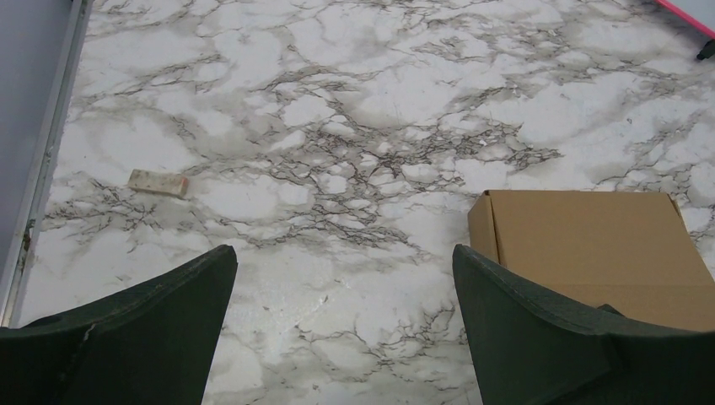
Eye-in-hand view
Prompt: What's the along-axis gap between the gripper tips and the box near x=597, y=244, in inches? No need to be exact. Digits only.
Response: 3

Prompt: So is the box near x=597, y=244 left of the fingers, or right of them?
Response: right

